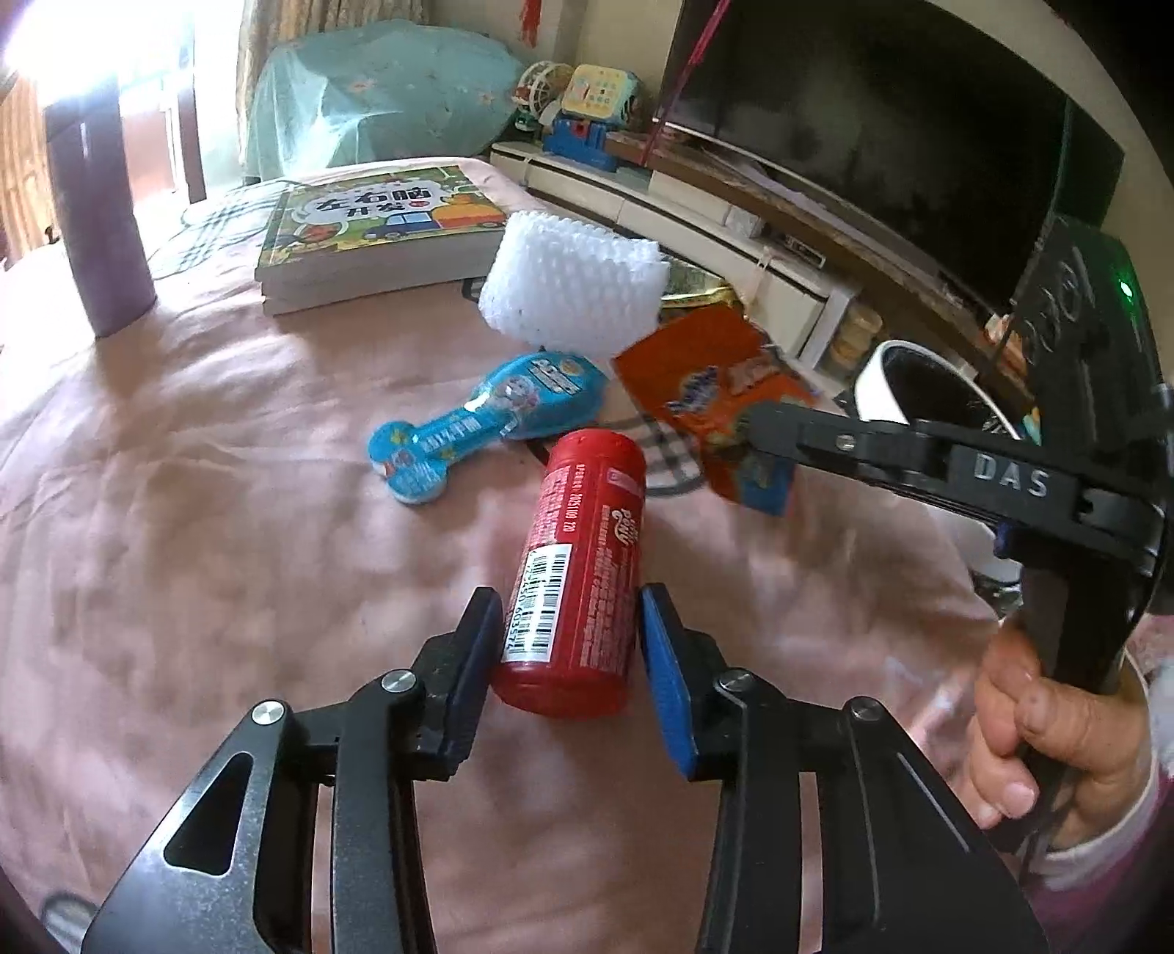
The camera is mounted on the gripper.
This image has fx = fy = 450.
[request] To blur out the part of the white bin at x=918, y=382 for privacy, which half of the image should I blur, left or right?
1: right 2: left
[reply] 1
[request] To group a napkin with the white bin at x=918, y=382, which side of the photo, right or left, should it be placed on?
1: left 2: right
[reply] 2
